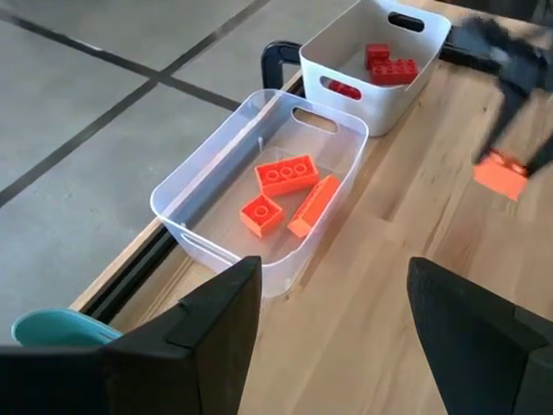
Question: If the robot was trying to centre the red block near x=395, y=73, did its aim overshoot to the left?
A: yes
B: no
Answer: A: yes

Question: Would nudging the orange block near x=311, y=209 leftward in the camera's view give it more room from the red block near x=395, y=73?
A: yes
B: no
Answer: A: yes

Question: Suppose the image is mirrored top-to-bottom; is the orange block near x=311, y=209 then positioned higher in it than the red block near x=395, y=73?
A: no
B: yes
Answer: B: yes

Question: After turning the picture upside down, would the orange block near x=311, y=209 end up nearer the top edge than the red block near x=395, y=73?
A: yes
B: no
Answer: A: yes

